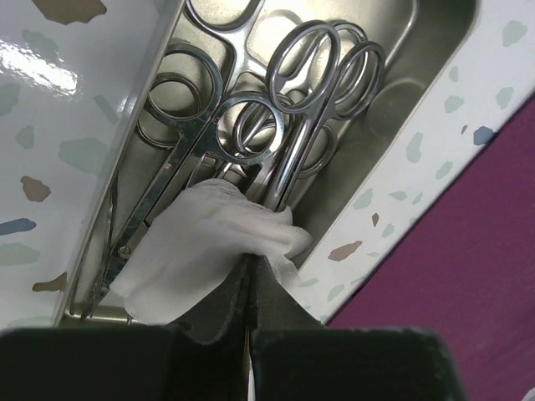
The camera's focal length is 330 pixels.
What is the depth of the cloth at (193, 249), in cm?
14.0
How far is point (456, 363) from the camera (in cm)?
38.8
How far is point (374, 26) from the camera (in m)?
0.126
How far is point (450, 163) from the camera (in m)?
0.187
